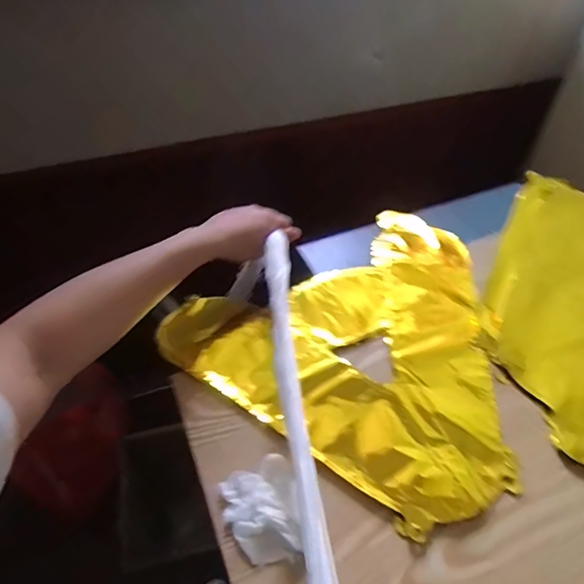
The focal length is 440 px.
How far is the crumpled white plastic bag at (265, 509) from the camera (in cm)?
36.3
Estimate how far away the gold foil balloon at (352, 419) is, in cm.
51.4
